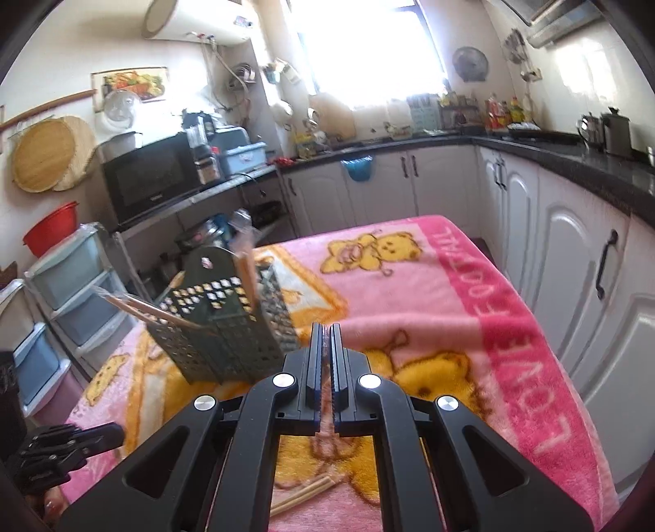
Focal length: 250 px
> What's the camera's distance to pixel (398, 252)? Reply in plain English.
Pixel (398, 252) lies at roughly 49.1 centimeters from the camera.
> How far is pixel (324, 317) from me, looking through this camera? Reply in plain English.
Pixel (324, 317) is at a depth of 37.0 centimeters.
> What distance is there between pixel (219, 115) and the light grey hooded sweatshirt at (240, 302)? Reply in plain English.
I can't spot any light grey hooded sweatshirt.
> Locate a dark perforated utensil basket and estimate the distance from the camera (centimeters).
(221, 327), 24.6 centimeters
